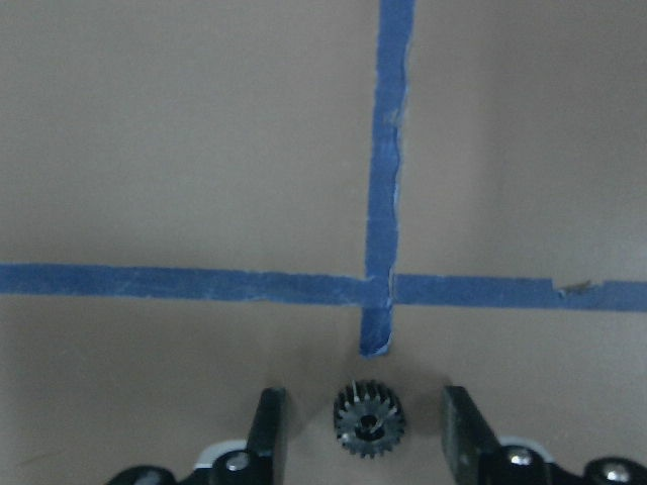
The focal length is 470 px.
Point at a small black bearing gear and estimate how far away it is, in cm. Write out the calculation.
Pixel: (369, 416)
Endpoints: (369, 381), (369, 455)
Apparent size = 455 - 381 = 74 px
Actual size: about 2.6 cm
Depth = focal length * actual size / apparent size = 470 * 2.6 / 74 = 16.5 cm
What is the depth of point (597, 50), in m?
0.137
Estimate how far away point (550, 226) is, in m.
0.151
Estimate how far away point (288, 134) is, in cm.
13.9
